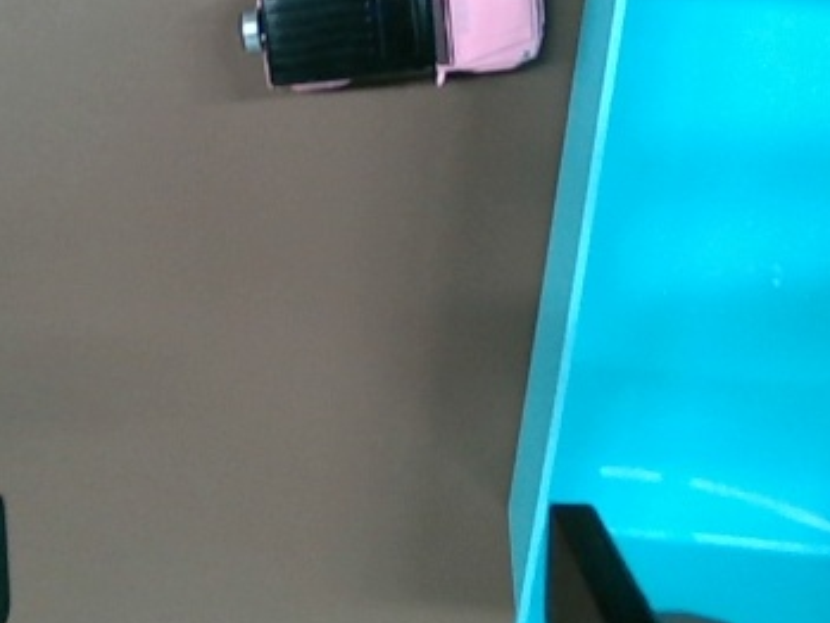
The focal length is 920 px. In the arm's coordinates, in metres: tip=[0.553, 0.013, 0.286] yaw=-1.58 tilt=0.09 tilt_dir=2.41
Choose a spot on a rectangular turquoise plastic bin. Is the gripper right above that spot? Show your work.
Rectangular turquoise plastic bin: pixel (819, 357)
Going straight down, the gripper lands at: (351, 200)
Error right in the image: about 0.229 m
Error up in the image: about -0.078 m
Image right, in the arm's axes = (cos(yaw), sin(yaw)) = (cos(-1.58), sin(-1.58)) = (-0.009, -1.000)
Image up, in the arm's axes = (-sin(yaw), cos(yaw)) = (1.000, -0.009)
Move = error right * image right + error up * image up = 0.229 * (-0.009, -1.000) + (-0.078) * (1.000, -0.009) = (-0.080, -0.228) m
New position = tip + move = (0.553, 0.013) + (-0.080, -0.228) = (0.473, -0.215) m
Distance to move = sqrt((-0.080)^2 + (-0.228)^2) = 0.242 m
Lined up (within 0.02 m)? 0.242 >= 0.02, so no
